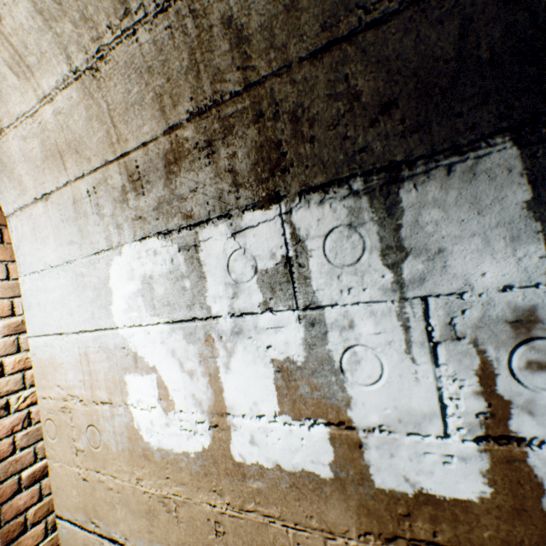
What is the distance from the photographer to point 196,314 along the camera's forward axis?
3.19 feet

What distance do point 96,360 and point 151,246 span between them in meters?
0.63

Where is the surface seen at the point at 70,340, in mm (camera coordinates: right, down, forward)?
(-983, 329, 1324)

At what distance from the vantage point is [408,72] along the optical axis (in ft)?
2.10

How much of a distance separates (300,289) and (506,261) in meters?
0.48

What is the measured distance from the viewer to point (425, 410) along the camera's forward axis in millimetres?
675

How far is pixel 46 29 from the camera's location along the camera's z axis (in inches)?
38.4

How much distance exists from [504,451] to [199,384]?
2.86ft

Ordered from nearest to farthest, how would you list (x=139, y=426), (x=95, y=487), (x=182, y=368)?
(x=182, y=368) → (x=139, y=426) → (x=95, y=487)

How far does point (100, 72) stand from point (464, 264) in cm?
133

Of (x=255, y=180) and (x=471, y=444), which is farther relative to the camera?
(x=255, y=180)

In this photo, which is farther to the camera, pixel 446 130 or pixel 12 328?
pixel 12 328

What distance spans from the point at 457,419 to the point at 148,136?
1277 mm

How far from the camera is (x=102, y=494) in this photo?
4.21 feet

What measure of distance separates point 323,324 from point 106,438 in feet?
3.90

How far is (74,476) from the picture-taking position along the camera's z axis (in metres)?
1.38

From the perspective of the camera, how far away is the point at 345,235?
73cm

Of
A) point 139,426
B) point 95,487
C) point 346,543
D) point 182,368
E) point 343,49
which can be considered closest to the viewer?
point 343,49

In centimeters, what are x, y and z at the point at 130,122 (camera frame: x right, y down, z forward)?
(-53, -56, 101)

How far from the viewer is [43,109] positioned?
3.76ft

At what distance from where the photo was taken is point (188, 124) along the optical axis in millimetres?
918

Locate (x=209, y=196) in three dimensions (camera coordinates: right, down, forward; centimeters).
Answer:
(-21, -26, 92)

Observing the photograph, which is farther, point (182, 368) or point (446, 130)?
point (182, 368)
